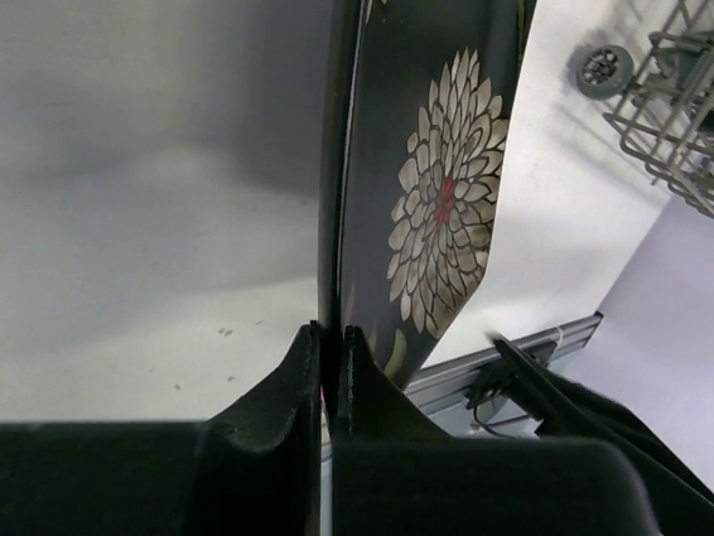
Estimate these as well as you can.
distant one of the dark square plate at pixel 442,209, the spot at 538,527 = The dark square plate at pixel 442,209
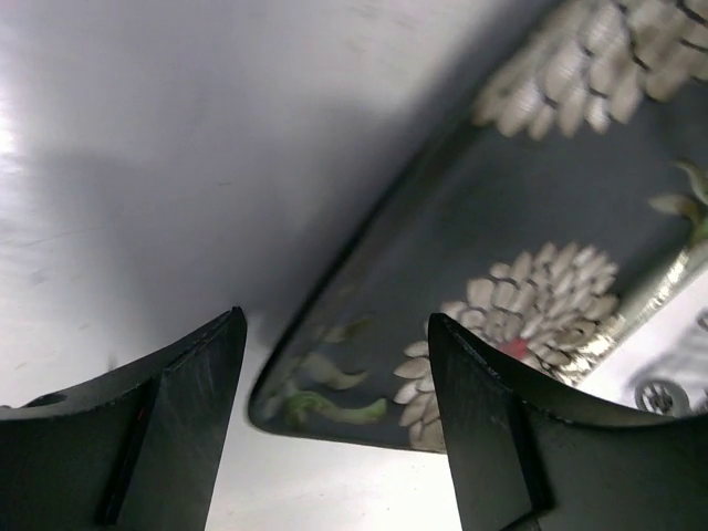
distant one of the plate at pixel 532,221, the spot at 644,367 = The spot at 644,367
